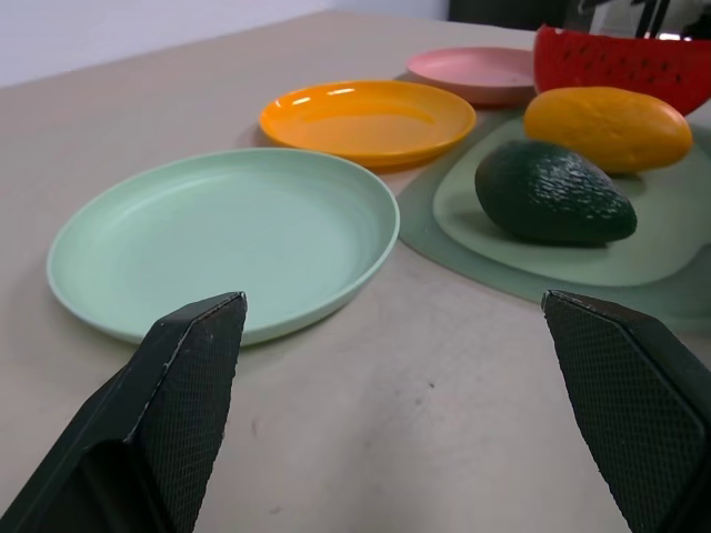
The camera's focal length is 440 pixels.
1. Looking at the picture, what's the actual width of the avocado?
5.3 cm
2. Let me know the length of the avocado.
8.2 cm
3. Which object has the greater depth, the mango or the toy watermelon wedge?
the toy watermelon wedge
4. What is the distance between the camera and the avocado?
22.9 cm
